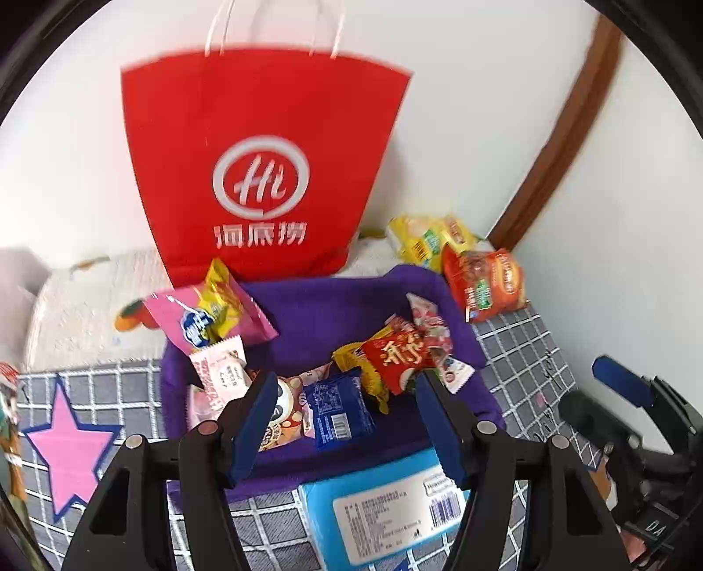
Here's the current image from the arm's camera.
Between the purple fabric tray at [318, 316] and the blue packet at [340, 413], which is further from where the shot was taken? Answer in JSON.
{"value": "purple fabric tray"}
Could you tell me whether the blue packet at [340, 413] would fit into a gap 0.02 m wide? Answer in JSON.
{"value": false}
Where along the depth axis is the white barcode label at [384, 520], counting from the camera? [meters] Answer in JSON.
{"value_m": 0.162}
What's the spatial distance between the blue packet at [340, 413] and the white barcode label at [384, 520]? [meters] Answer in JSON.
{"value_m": 0.100}
